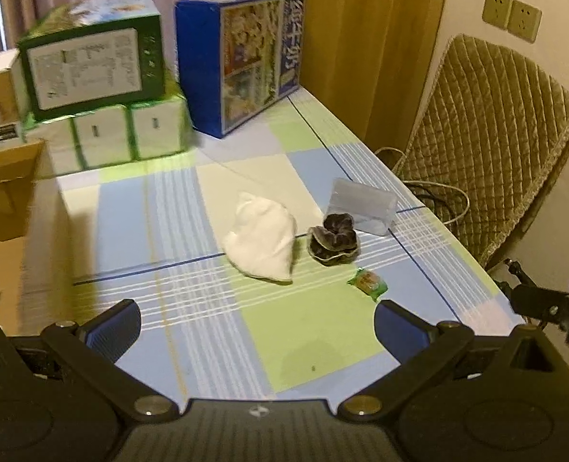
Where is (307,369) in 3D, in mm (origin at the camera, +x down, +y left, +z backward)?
(130, -23, -320)

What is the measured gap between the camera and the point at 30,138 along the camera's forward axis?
41.2 cm

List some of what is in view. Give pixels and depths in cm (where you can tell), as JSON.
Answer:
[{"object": "dark scrunched hair tie", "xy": [334, 240]}, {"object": "crumpled white cloth bag", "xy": [263, 242], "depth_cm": 38.2}, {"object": "tall blue picture carton", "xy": [242, 60], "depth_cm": 53.5}, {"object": "small green snack packet", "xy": [368, 282], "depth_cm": 38.9}, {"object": "clear plastic case", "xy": [362, 206]}]

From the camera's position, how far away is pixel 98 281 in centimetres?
36.0

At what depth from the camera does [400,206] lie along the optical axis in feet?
1.666

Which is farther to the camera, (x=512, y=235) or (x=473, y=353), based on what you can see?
(x=512, y=235)

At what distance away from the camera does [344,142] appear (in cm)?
61.8

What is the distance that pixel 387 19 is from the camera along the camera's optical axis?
0.781 metres

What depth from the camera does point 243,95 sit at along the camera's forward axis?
585mm

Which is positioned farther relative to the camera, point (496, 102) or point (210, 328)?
point (496, 102)

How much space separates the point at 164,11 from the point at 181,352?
1.427 meters

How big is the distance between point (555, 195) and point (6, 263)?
108.4 centimetres

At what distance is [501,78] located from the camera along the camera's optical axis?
27.40 inches

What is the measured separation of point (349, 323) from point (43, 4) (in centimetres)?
151.2

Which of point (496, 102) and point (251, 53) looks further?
point (496, 102)

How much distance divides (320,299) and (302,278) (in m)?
0.034

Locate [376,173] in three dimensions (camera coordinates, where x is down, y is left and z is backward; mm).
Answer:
(-91, -149, -560)

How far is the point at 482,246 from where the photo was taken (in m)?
0.838
